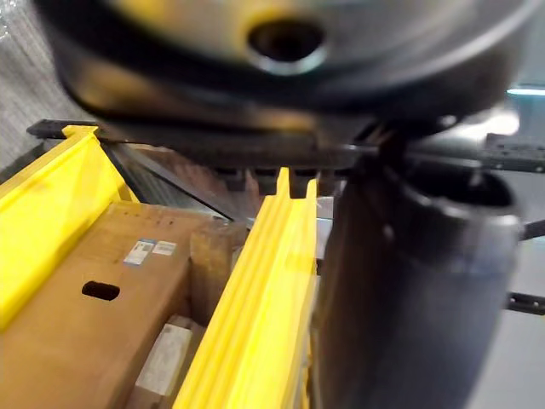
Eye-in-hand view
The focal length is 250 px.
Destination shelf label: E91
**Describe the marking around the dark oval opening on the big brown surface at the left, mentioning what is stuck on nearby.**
White printed labels are stuck on the brown surface near the dark oval opening.

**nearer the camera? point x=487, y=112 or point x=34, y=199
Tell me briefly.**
Point x=487, y=112.

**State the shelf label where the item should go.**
The item should go to shelf E91.

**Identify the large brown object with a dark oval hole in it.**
It is a cardboard box with a cut-out handle hole.

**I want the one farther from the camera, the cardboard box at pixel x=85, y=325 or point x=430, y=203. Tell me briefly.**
That's the cardboard box at pixel x=85, y=325.

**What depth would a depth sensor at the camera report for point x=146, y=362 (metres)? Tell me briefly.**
0.394 m, roughly.

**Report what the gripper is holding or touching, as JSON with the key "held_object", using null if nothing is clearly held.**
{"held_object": null}

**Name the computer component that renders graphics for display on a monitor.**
The graphics card (GPU)

